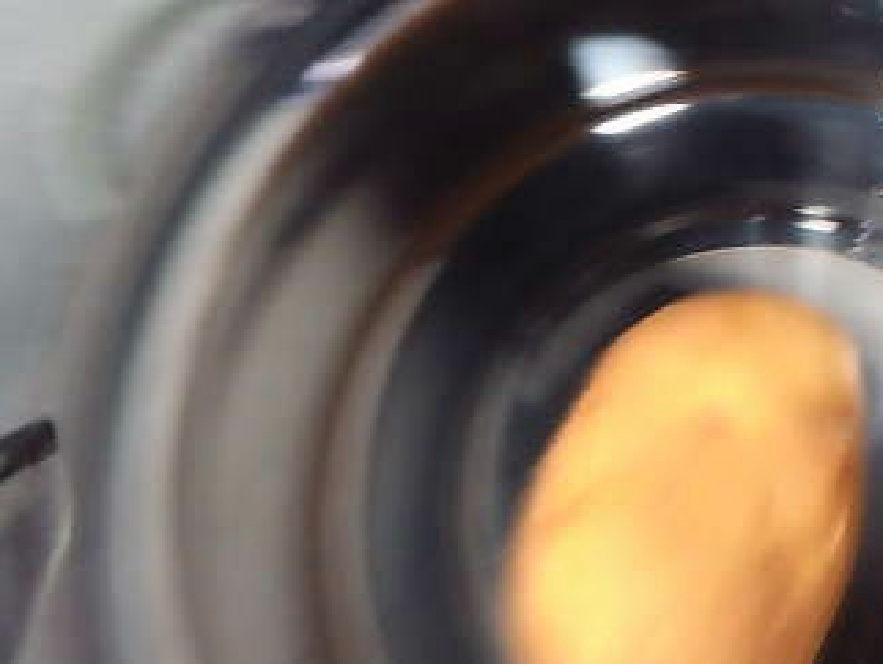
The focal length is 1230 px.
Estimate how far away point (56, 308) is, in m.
0.39
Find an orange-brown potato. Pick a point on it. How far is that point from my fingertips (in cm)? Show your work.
Where the fingertips would meet: at (500, 454), depth ≈ 13.4 cm
Orange-brown potato: at (678, 563), depth ≈ 21.2 cm
Ahead = object depth - fingertip depth = 21.2 - 13.4 = 7.8 cm
Right of the fingertips ≈ 3.0 cm
Down from the fingertips ≈ 3.4 cm
Distance = sqrt(ahead^2 + right^2 + down^2) = sqrt(7.8^2 + 3.0^2 + 3.4^2) = 9.0 cm
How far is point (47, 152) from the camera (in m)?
0.41
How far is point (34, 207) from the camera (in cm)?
40.3
